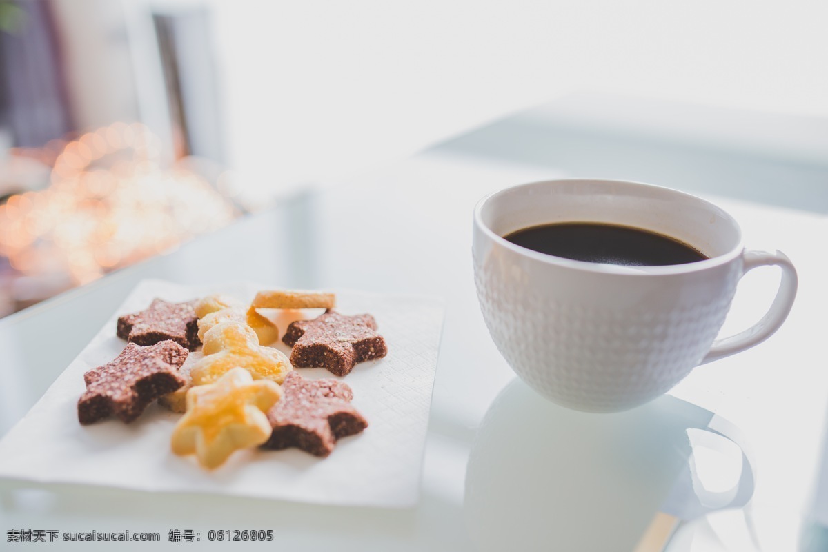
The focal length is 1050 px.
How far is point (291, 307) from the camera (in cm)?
47.2
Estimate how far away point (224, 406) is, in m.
0.381
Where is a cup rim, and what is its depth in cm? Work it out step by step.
Pixel: (610, 268)
Edge pixels: (476, 220), (742, 248)
Span in pixels = √((742 − 476)² + (248 − 220)²) = 267 px
Actual span ≈ 9.5 cm
Distance from the camera = focal length × actual span / span in pixels = 1050 × 9.5 / 267 = 37.4 cm
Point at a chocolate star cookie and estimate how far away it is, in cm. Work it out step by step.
Pixel: (132, 381)
Edge pixels: (78, 412), (186, 350)
Span in pixels = √((186 − 78)² + (412 − 350)²) = 125 px
Actual span ≈ 4.8 cm
Distance from the camera = focal length × actual span / span in pixels = 1050 × 4.8 / 125 = 40.3 cm
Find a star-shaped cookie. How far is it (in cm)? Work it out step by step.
Pixel: (225, 417)
Edge pixels: (176, 453), (273, 382)
Span in pixels = √((273 − 176)² + (453 − 382)²) = 120 px
Actual span ≈ 4.4 cm
Distance from the camera = focal length × actual span / span in pixels = 1050 × 4.4 / 120 = 38.5 cm
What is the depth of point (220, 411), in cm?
38.0
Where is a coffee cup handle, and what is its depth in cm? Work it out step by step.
Pixel: (771, 314)
Edge pixels: (705, 363), (787, 258)
Span in pixels = √((787 − 705)² + (363 − 258)²) = 133 px
Actual span ≈ 5.2 cm
Distance from the camera = focal length × actual span / span in pixels = 1050 × 5.2 / 133 = 41.1 cm
